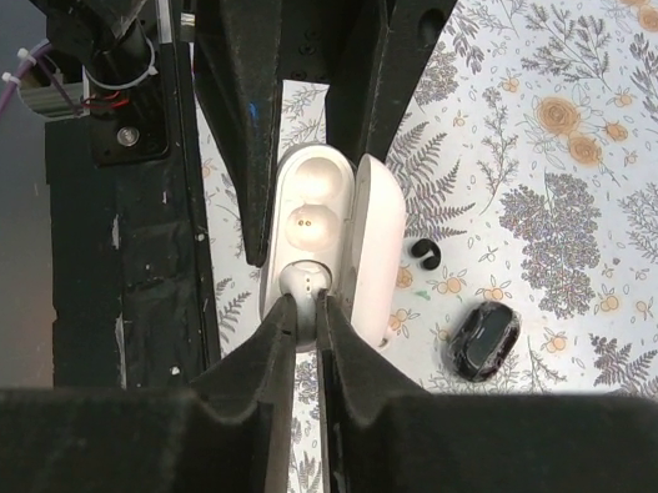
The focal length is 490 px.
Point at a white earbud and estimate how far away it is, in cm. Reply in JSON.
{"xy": [304, 278], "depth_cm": 14.7}
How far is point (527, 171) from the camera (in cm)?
44.1
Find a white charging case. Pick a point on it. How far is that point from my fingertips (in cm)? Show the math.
Where the fingertips would meet: at (306, 307), depth ~ 14.9 cm
White charging case: at (340, 219), depth ~ 15.0 cm
Ahead = object depth - fingertip depth = 15.0 - 14.9 = 0.1 cm
Right of the fingertips ~ 1.0 cm
Down from the fingertips ~ -2.7 cm
Distance = sqrt(ahead**2 + right**2 + down**2) = sqrt(0.1**2 + 1.0**2 + (-2.7)**2) = 2.9 cm
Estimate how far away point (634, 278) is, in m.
0.41
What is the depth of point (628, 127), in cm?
45.5
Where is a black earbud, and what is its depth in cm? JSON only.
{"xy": [426, 245], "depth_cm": 40.7}
